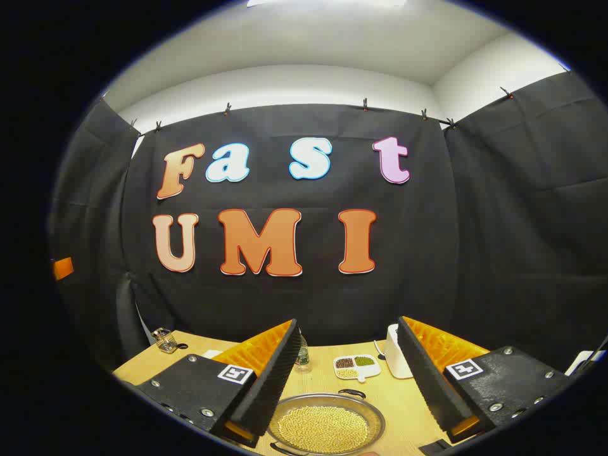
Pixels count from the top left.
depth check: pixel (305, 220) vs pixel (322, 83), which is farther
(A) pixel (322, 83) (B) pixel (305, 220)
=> A
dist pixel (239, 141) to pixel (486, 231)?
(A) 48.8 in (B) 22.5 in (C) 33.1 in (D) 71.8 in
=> A
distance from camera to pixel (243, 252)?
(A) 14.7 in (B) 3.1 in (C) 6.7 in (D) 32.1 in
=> D
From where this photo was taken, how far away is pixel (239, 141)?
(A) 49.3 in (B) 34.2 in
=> B
